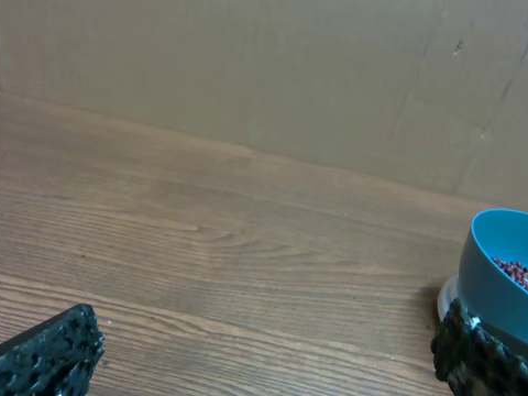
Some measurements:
In the left-right direction, the blue bowl near <514, 235> is displaced from the claw by 0.248 meters to the right.
Along where the gripper points, the separation between its tips and the blue bowl near <514, 235> is 0.243 meters.
